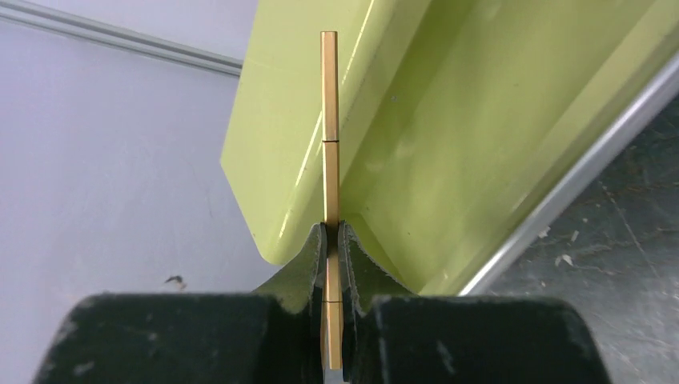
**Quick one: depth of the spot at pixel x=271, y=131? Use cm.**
25.3

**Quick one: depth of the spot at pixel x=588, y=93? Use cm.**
12.2

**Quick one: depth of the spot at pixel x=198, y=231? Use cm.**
68.0

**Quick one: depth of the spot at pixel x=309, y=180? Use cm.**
22.4

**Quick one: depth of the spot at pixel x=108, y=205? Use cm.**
61.0

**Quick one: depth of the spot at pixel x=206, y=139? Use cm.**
71.0

